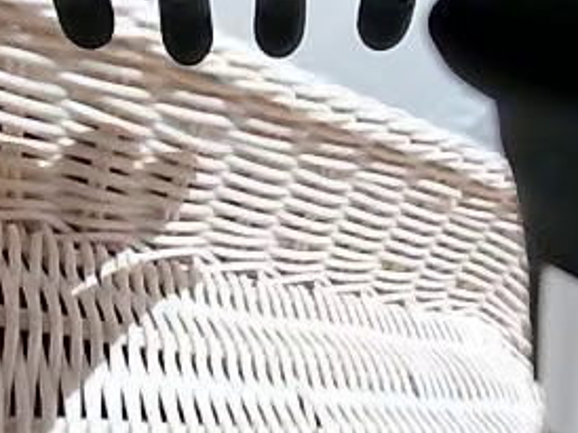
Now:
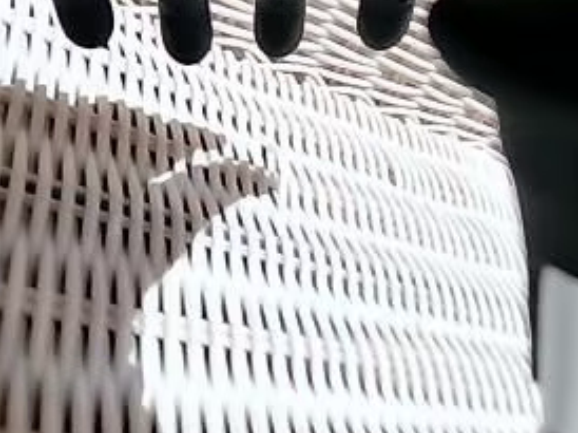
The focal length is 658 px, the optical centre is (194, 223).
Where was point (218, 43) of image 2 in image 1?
[233, 271]
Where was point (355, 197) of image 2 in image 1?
[393, 426]
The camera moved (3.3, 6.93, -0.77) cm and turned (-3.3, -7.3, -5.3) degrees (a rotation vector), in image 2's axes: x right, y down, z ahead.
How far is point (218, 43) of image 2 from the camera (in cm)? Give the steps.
Same point in image 1: (233, 271)
Lens distortion: small
With the camera's turn undone = (233, 271) rotated by (3.3, 7.3, 5.3) degrees = (315, 241)
Shift in y = 241 − 43 = 198 px
Pixels from centre = 241 − 223 = 18 px
Depth = (focal length × move down − pixels from centre × move ahead) / shift = (658 × 6.93 − 18 × (-0.77)) / 198 = (4559.94 − (-13.86)) / 198 = 4573.8 / 198 = 23.1 cm
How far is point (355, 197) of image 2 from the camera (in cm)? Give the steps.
Same point in image 1: (393, 426)
Lens distortion: small
With the camera's turn undone = (393, 426) rotated by (3.3, 7.3, 5.3) degrees = (465, 415)
Shift in y = 415 − 197 = 218 px
Pixels from centre = 415 − 223 = 192 px
Depth = (focal length × move down − pixels from centre × move ahead) / shift = (658 × 6.93 − 192 × (-0.77)) / 218 = (4559.94 − (-147.84)) / 218 = 4707.78 / 218 = 21.6 cm
